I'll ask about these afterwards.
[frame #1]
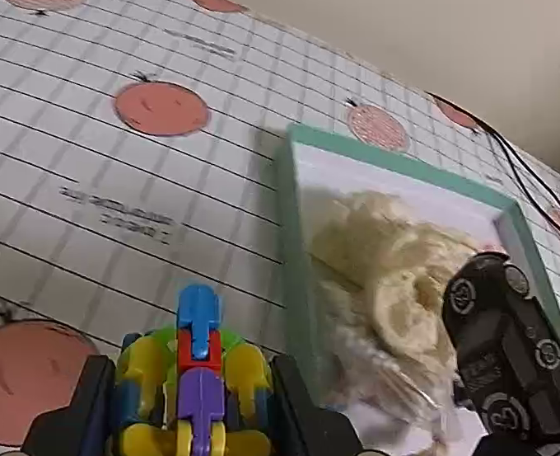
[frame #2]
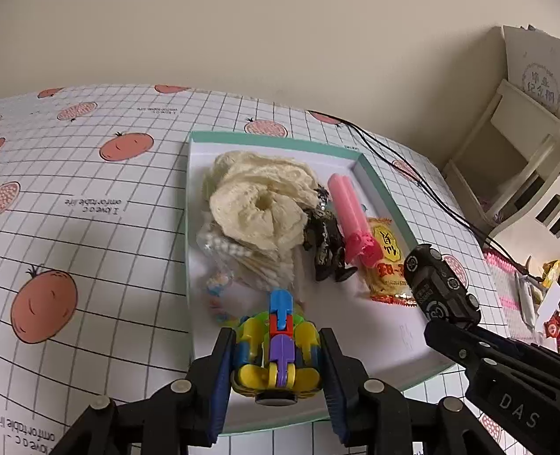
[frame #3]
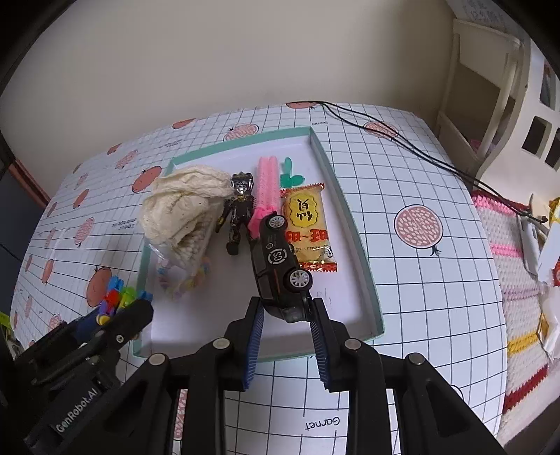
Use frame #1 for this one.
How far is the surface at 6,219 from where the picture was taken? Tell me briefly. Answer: The surface at 6,219 is at a depth of 0.244 metres.
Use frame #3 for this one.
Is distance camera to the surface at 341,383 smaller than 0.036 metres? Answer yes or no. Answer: no
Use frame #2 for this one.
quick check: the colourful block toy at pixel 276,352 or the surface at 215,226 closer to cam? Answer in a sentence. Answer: Of the colourful block toy at pixel 276,352 and the surface at 215,226, nearest the camera position is the colourful block toy at pixel 276,352.
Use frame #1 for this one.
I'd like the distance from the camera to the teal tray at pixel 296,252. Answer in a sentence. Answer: In camera coordinates, the teal tray at pixel 296,252 has a depth of 0.286 metres.
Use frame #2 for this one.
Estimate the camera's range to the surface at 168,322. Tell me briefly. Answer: The depth at the surface at 168,322 is 0.176 metres.
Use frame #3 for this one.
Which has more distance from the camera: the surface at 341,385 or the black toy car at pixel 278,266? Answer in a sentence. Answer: Between the surface at 341,385 and the black toy car at pixel 278,266, the one that lies farther from the camera is the black toy car at pixel 278,266.
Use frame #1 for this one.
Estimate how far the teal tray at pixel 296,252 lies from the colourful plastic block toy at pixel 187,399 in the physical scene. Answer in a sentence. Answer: From the colourful plastic block toy at pixel 187,399 to the teal tray at pixel 296,252 it is 0.197 metres.
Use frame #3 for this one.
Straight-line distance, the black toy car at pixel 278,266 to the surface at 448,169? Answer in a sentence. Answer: The black toy car at pixel 278,266 and the surface at 448,169 are 0.334 metres apart.
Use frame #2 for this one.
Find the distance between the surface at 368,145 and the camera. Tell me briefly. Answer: The surface at 368,145 sits 0.452 metres from the camera.
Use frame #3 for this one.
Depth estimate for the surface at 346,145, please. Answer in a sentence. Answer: The camera sees the surface at 346,145 at a depth of 0.305 metres.
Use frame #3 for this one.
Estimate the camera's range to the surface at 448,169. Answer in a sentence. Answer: The surface at 448,169 has a depth from the camera of 0.257 metres.
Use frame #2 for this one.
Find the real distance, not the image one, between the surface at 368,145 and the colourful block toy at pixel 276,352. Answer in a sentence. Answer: Going straight from the surface at 368,145 to the colourful block toy at pixel 276,352 covers 0.441 metres.
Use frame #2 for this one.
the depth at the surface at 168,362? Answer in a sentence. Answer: The z-distance from the camera to the surface at 168,362 is 0.157 metres.
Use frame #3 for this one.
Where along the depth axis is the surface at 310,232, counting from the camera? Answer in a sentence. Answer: The camera sees the surface at 310,232 at a depth of 0.200 metres.
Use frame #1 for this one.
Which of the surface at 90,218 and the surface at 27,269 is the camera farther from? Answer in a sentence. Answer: Seen from the camera, of the surface at 90,218 and the surface at 27,269 the further one is the surface at 90,218.
